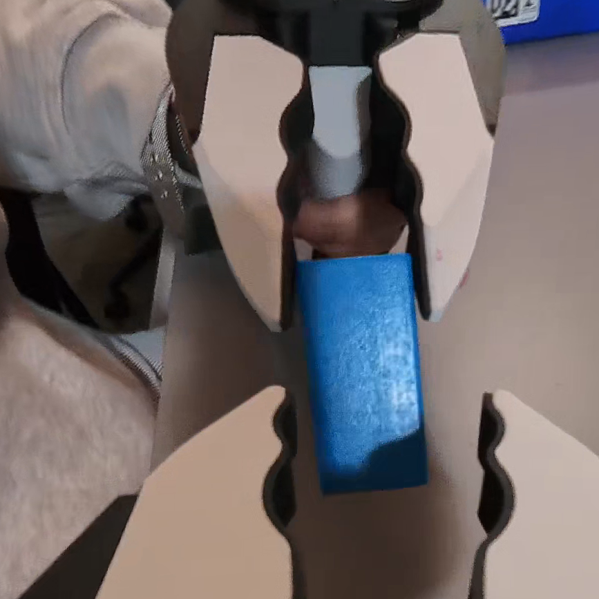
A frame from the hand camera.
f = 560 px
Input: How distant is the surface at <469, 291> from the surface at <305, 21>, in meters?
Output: 0.138 meters
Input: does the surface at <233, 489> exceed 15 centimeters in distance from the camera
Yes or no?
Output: no
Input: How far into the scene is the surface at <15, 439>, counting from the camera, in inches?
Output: 10.2 inches
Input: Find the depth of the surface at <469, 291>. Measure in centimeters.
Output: 27.5 centimeters
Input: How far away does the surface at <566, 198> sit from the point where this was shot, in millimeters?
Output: 318 millimeters
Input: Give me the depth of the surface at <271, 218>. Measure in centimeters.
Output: 14.7 centimeters
